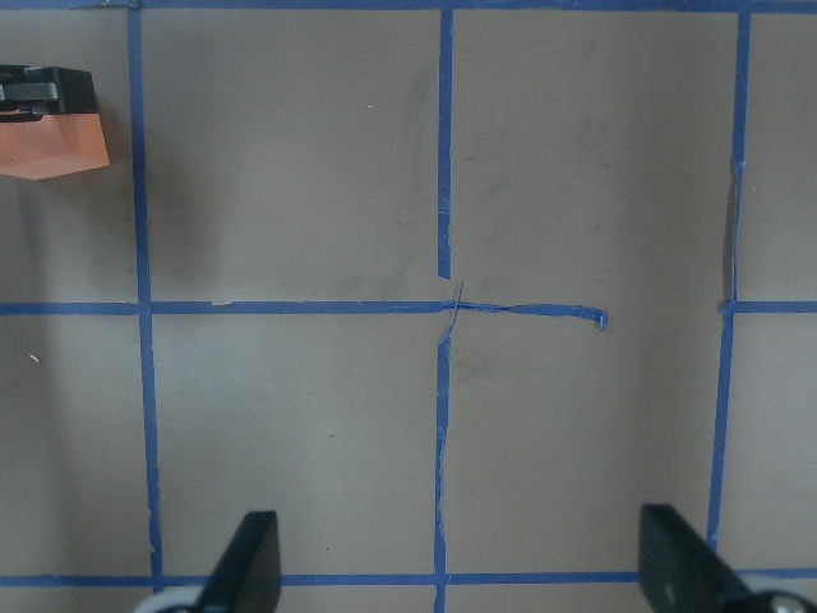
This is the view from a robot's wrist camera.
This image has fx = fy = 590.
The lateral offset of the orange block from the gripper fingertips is 10.2 inches to the left.
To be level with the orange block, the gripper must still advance 10.2 inches.
